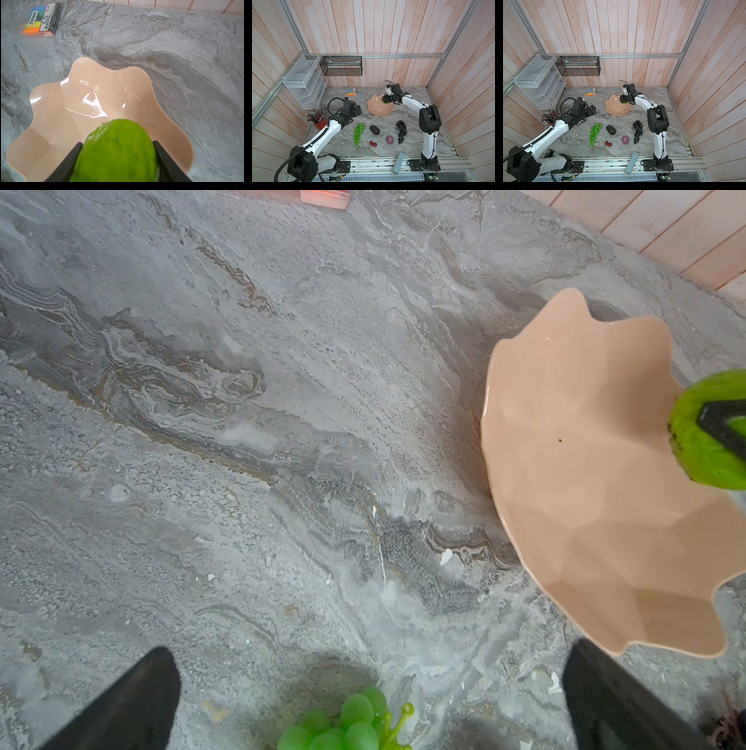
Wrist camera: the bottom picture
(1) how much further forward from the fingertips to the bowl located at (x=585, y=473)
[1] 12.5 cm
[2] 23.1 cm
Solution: [2] 23.1 cm
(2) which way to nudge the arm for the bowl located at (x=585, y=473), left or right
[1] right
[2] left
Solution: [1] right
